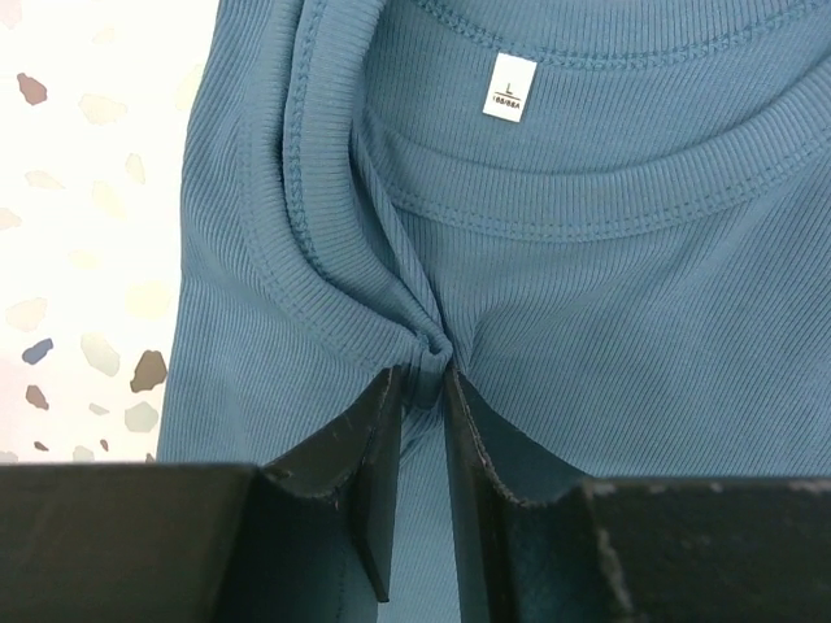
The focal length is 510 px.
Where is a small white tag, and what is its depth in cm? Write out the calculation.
Pixel: (512, 77)
Edge pixels: (501, 117), (517, 58)
Size in the image = √((517 - 501)² + (117 - 58)²) = 61 px
Physical size ≈ 1.6 cm
Depth = focal length · physical size / size in the image = 510 · 1.6 / 61 = 13.4 cm
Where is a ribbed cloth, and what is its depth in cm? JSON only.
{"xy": [613, 256], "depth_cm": 14.5}
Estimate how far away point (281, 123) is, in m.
0.140
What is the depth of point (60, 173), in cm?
17.0
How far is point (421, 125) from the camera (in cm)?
14.8
